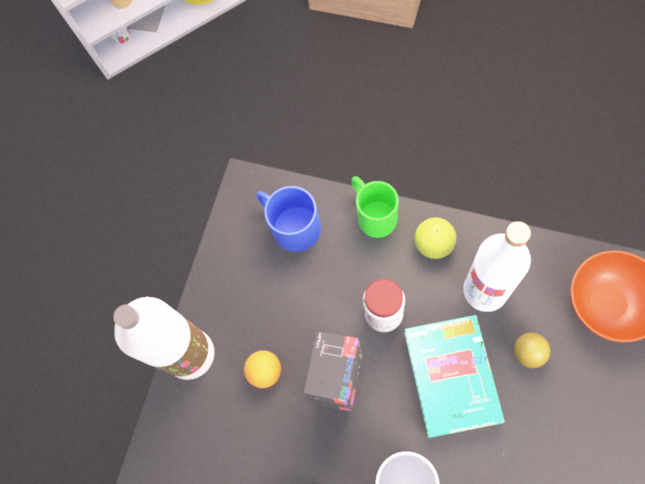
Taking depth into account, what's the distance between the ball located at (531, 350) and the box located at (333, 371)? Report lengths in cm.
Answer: 33.5 cm
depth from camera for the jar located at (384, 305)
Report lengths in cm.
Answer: 105.0 cm
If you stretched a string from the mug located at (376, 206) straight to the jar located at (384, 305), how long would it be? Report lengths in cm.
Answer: 24.2 cm
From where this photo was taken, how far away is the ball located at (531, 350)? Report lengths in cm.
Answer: 107.4 cm
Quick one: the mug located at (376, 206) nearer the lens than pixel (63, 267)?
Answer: yes
